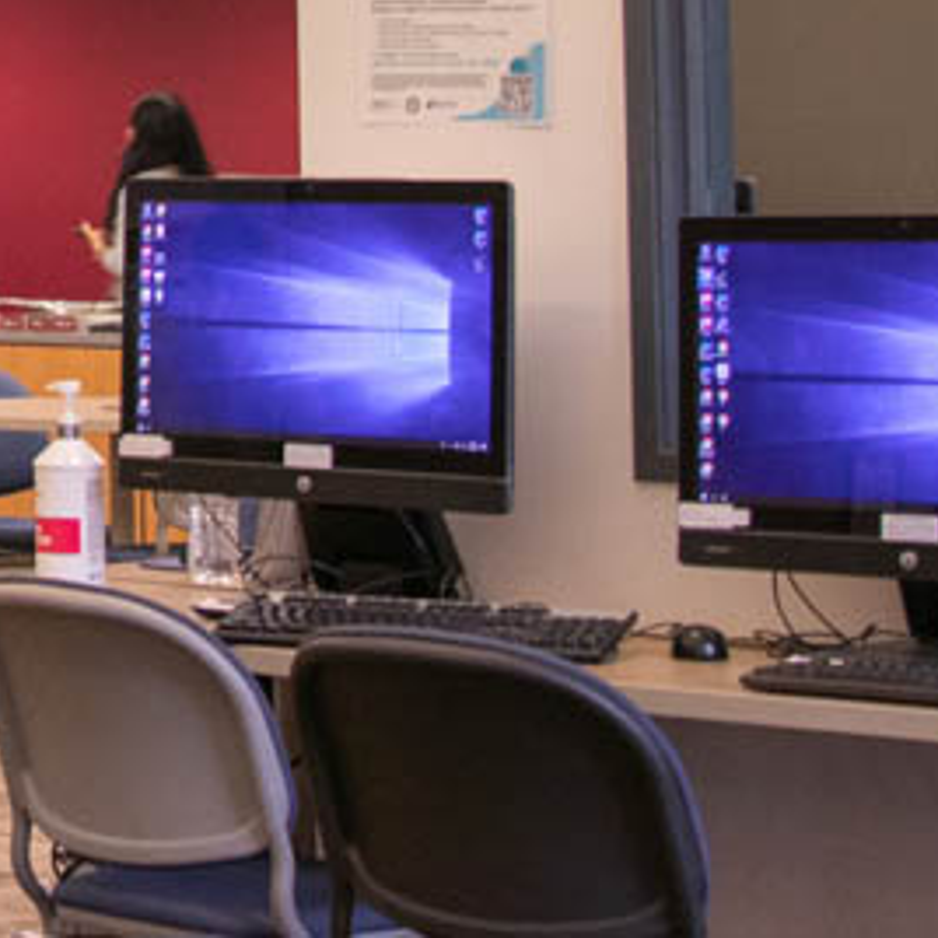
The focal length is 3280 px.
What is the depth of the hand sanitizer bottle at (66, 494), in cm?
442.2
